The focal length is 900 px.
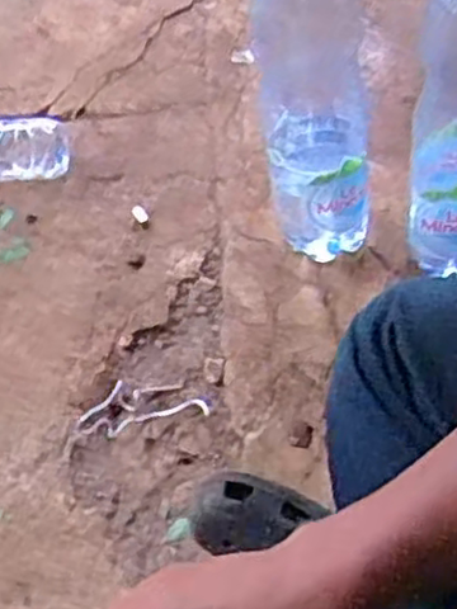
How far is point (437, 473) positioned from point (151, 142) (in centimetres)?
66.0

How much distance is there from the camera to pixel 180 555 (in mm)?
717

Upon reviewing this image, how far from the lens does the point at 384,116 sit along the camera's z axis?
100.4 centimetres

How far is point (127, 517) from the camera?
74.4cm

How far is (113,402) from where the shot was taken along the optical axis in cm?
80.7

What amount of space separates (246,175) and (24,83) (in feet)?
1.098

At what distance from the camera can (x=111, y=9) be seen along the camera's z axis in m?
1.198

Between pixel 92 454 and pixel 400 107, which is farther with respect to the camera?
pixel 400 107

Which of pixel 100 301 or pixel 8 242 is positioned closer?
pixel 8 242

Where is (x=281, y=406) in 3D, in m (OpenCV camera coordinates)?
(0.045, 0.087, 0.777)

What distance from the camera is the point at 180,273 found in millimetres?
892

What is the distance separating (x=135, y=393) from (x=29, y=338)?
0.121 metres

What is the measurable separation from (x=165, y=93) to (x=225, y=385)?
16.13 inches

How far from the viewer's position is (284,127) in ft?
2.622

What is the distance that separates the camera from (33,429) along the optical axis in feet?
2.601

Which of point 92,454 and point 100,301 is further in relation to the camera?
point 100,301

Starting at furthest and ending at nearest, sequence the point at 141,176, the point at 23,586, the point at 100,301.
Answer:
the point at 141,176 > the point at 100,301 > the point at 23,586

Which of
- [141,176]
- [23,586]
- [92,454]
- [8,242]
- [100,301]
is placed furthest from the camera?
[141,176]

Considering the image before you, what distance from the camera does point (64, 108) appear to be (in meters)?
1.059

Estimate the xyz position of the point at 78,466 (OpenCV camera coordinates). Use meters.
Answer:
(-0.127, 0.136, 0.772)

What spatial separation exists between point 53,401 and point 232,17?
60.7 cm

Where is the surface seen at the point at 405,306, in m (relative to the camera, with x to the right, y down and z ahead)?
(0.104, 0.001, 0.526)

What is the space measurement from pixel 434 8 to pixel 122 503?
18.05 inches
